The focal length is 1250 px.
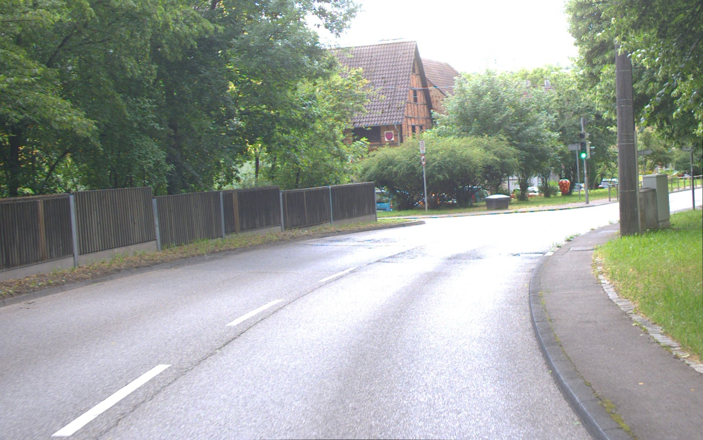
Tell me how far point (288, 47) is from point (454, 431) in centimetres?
1923

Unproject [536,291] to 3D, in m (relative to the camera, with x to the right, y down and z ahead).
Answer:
(2.70, 1.08, 18.08)

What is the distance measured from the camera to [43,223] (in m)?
18.2

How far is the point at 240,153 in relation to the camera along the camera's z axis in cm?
3095

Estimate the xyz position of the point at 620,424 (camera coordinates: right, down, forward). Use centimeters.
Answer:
(168, 128, 775)

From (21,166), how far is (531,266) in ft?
31.7

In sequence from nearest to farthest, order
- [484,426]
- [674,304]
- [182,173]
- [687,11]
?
[484,426] → [674,304] → [687,11] → [182,173]

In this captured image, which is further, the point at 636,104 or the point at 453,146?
the point at 453,146

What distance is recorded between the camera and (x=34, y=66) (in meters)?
20.2

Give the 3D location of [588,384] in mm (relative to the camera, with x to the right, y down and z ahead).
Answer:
(1788, 1250, 9388)

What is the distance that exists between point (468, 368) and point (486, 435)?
2.95 meters

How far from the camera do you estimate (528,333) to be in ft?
43.6

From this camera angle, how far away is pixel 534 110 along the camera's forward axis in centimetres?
6948

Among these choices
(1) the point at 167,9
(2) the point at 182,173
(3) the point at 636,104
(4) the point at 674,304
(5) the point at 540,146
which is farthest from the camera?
(5) the point at 540,146

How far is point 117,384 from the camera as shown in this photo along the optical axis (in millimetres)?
9708

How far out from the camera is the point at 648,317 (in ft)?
44.5

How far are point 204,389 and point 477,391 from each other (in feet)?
6.81

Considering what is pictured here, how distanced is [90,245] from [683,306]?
10.3 meters

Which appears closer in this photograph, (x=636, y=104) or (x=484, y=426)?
(x=484, y=426)

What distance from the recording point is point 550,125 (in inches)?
2680

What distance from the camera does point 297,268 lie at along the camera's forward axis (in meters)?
22.6

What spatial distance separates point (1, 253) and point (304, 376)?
25.6ft

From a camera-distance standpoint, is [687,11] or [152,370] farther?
[687,11]
